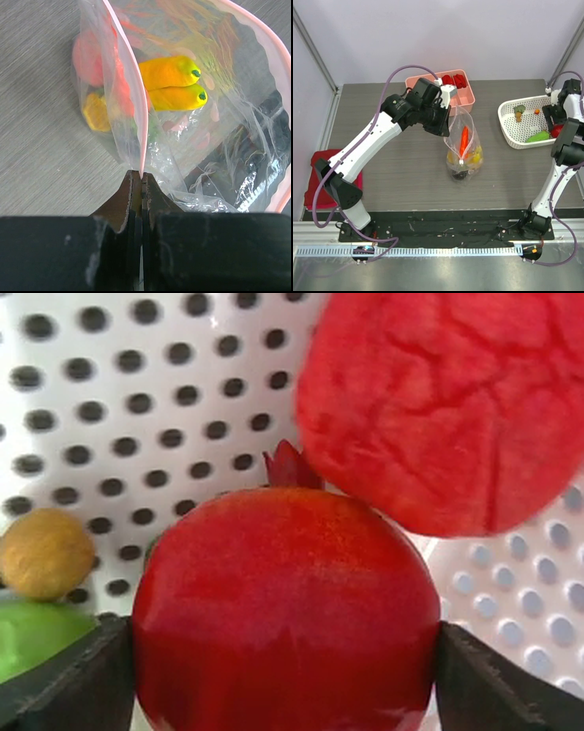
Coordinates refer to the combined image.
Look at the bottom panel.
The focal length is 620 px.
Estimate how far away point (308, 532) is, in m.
0.124
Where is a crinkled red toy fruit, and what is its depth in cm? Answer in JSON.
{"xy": [462, 360], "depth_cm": 10.7}
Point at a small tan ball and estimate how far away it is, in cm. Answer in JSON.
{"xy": [45, 553], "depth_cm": 15.1}
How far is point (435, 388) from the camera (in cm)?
11.0
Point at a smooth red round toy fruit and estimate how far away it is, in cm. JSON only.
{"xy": [285, 700], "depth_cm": 12.0}
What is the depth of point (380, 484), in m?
0.122
